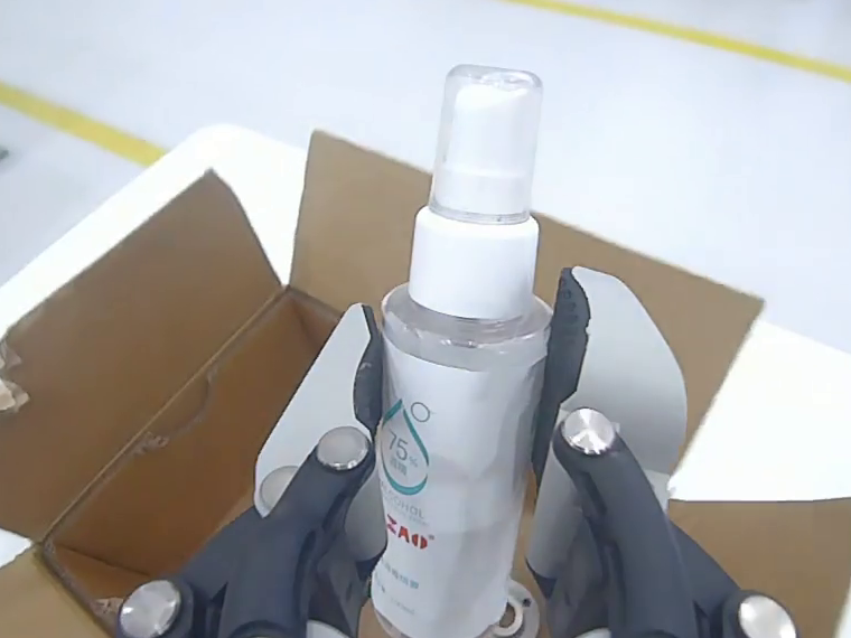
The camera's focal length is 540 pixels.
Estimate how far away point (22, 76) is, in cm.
205.8
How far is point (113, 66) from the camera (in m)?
2.050
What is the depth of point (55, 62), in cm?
210.4
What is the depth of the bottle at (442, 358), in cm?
11.6
